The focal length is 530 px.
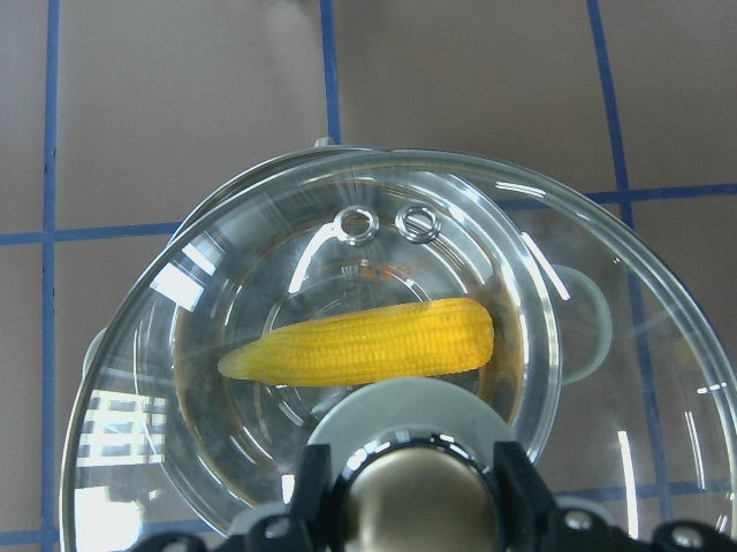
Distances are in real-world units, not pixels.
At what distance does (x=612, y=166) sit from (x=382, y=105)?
0.663 feet

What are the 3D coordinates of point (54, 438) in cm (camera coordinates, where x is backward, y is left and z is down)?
(-42.1, 25.5, 13.3)

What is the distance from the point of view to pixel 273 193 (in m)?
0.21

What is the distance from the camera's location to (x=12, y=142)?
0.46 meters

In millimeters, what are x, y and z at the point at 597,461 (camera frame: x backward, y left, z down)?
(-419, -175, 150)

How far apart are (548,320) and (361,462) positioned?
5.34 inches

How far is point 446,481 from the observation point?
0.437 ft

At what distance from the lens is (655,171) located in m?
0.45

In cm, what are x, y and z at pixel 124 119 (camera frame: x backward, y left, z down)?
(-45.7, 21.6, -13.2)

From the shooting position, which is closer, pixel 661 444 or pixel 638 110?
pixel 661 444

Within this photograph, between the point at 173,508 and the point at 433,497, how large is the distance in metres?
0.14

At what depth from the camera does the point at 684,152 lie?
45.3 cm

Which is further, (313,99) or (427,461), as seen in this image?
(313,99)

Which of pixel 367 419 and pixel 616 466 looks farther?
pixel 616 466

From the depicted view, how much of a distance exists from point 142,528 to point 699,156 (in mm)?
485

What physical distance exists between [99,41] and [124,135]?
0.09 m

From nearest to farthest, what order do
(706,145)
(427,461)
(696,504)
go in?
(427,461), (696,504), (706,145)

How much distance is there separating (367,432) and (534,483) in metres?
0.05

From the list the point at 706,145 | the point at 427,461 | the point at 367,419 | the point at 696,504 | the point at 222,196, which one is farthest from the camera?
the point at 706,145

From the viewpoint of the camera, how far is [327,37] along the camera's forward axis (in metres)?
0.47

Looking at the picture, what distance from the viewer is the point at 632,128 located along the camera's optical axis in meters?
0.46

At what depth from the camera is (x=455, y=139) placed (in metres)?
0.45

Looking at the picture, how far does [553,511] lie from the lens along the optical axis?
0.374 ft
